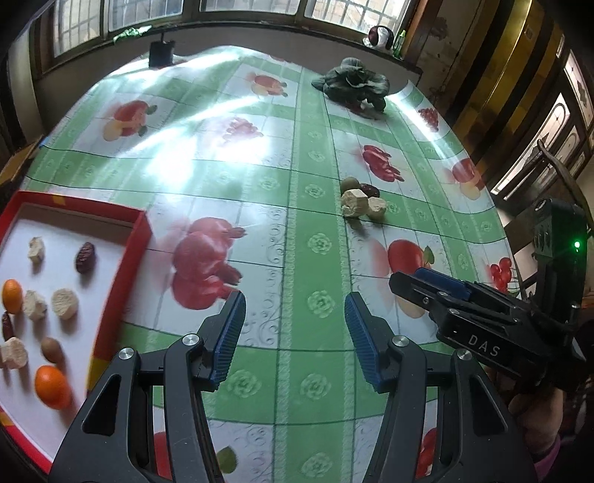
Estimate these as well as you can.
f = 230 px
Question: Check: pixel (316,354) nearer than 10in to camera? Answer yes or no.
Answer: Yes

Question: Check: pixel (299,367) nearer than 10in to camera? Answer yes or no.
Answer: Yes

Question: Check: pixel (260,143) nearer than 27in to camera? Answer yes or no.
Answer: Yes

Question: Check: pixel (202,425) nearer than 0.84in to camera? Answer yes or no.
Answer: No

